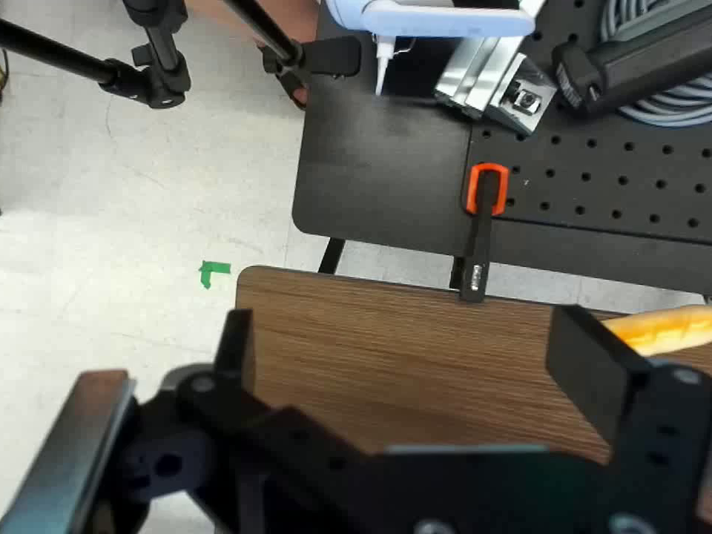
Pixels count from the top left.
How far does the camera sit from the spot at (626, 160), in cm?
I'd estimate 47.2cm.
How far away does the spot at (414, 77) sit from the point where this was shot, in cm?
About 50.3cm.
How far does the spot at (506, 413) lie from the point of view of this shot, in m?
Its depth is about 0.472m.
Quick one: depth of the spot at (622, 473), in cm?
About 8.2cm.
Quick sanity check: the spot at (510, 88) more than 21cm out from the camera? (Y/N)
Y
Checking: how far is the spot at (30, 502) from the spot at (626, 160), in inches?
I get 19.5in.
